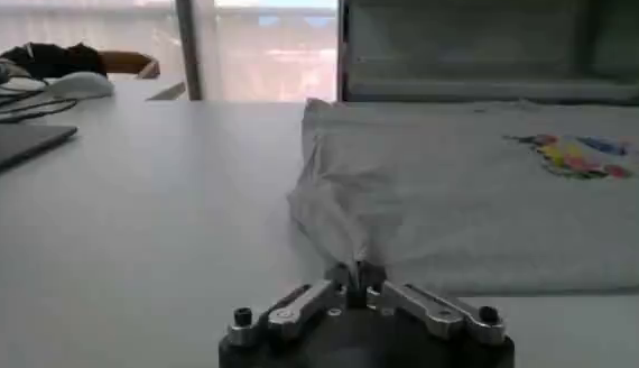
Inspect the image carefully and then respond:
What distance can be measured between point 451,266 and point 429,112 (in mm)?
402

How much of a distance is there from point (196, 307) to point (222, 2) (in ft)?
5.800

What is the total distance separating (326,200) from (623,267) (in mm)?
198

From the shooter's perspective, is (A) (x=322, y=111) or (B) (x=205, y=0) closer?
(A) (x=322, y=111)

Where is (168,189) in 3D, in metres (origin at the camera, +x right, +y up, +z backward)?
(-0.136, -0.005, -0.340)

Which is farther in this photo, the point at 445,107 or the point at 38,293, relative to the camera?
the point at 445,107

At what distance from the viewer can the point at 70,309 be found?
0.669ft

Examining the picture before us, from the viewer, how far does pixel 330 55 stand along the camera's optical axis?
1.718 m

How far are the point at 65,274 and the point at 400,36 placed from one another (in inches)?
58.20

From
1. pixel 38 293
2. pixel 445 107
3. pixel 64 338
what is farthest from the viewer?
pixel 445 107

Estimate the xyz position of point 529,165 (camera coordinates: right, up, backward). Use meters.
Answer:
(0.222, 0.020, -0.381)

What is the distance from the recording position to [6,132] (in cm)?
44.3

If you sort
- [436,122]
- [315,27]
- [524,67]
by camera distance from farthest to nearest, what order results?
[315,27] > [524,67] > [436,122]

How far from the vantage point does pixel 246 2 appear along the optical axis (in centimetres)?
167.4

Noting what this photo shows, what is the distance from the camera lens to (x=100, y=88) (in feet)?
2.258

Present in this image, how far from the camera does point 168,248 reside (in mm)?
254

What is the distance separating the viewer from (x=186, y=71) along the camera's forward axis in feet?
5.941

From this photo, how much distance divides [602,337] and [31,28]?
242.2 cm

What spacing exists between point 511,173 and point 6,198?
464 millimetres

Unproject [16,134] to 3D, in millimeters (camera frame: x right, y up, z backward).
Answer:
(-356, 59, -444)

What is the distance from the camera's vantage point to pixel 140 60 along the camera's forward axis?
1.649 m

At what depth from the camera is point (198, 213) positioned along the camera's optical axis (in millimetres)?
297
